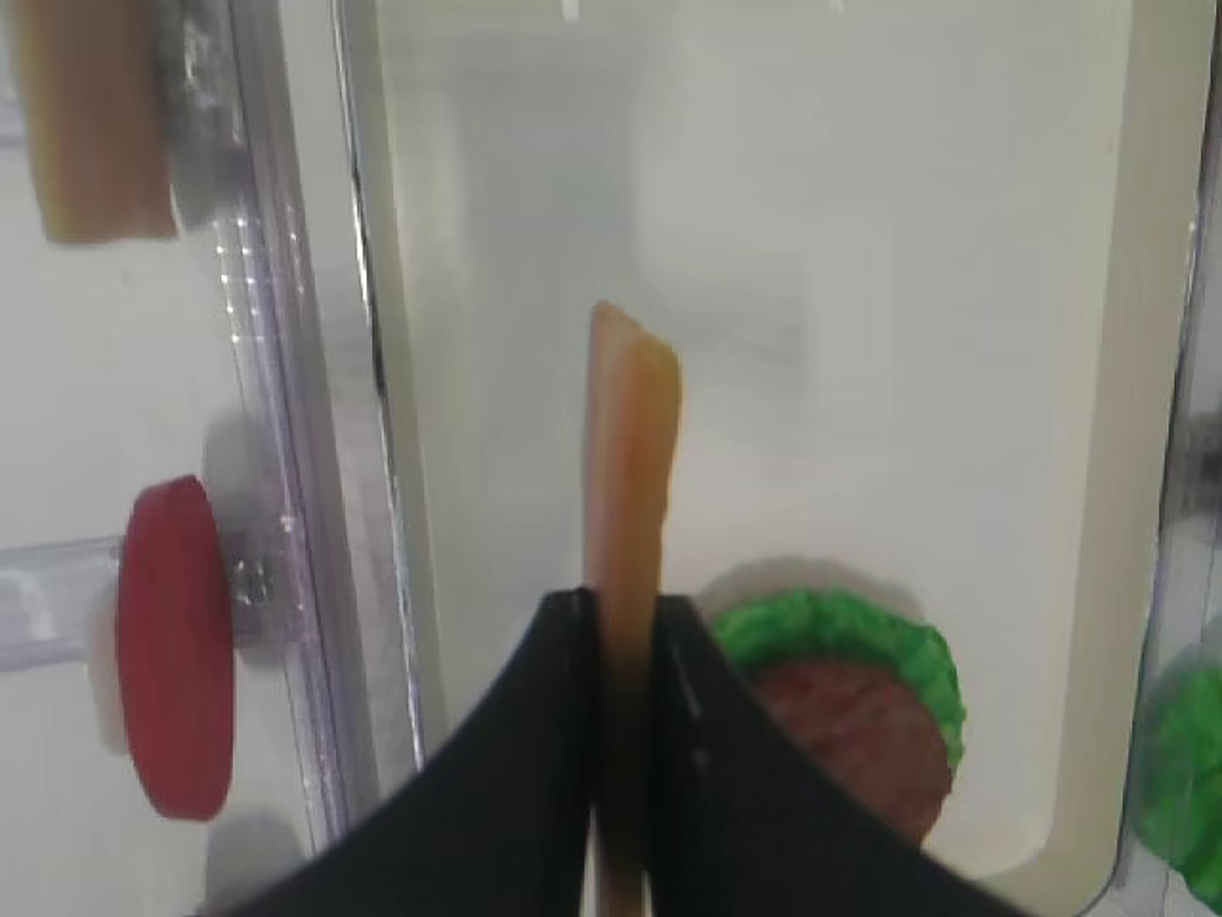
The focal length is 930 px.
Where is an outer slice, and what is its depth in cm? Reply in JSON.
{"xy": [172, 621], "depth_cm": 19.5}
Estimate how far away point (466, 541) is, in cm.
28.2
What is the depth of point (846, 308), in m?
0.296
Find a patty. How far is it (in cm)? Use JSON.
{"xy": [850, 715], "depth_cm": 27.9}
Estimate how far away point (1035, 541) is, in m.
0.337
